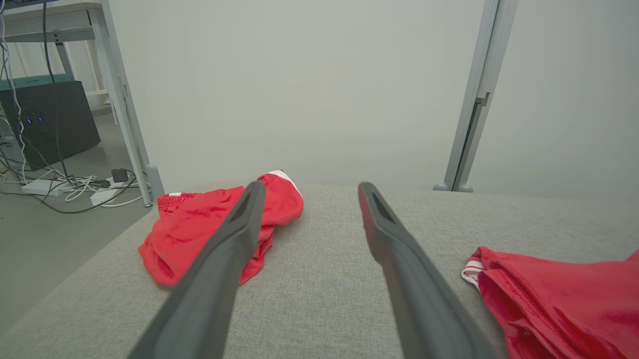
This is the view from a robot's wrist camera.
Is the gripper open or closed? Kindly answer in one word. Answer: Open
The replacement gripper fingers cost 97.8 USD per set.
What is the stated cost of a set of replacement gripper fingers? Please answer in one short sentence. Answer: A set of replacement gripper fingers costs 97.8 USD.
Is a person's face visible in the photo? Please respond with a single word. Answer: No
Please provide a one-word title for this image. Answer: Laundry
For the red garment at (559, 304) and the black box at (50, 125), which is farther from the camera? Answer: black box
